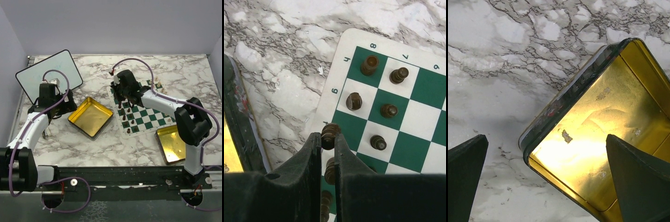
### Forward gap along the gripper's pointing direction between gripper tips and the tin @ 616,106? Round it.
Approximately 10 cm.

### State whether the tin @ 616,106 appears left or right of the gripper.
Right, that's it.

